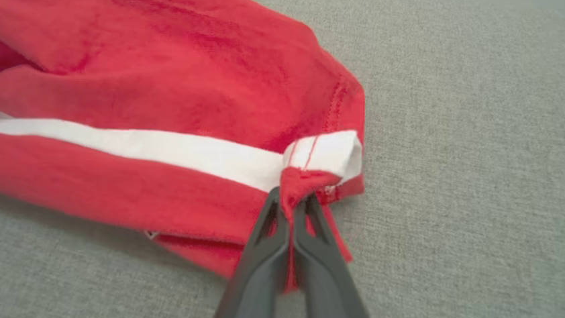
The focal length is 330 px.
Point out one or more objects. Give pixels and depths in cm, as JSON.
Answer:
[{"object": "shorts", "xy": [151, 62], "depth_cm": 14.3}]

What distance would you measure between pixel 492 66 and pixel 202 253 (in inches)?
8.47

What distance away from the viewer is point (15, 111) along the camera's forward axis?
0.14 meters

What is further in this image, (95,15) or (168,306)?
(95,15)

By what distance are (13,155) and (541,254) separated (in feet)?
0.70

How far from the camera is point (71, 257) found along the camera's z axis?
131mm

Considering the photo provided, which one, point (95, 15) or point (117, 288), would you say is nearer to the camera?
point (117, 288)

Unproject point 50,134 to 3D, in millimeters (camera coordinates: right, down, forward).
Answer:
(-93, -10, 130)

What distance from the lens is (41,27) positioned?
0.448 ft

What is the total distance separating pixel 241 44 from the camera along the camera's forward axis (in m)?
0.15

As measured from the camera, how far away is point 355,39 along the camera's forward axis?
0.23 meters

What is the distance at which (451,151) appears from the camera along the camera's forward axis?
16.6 cm

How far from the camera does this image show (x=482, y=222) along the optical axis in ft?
0.47

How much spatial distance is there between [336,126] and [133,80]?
0.09m

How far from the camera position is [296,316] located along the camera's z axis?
0.391 ft

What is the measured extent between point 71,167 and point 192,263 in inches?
2.27

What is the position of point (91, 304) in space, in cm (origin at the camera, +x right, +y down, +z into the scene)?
(-7.2, 5.5, 12.1)

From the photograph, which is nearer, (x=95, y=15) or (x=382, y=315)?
(x=382, y=315)
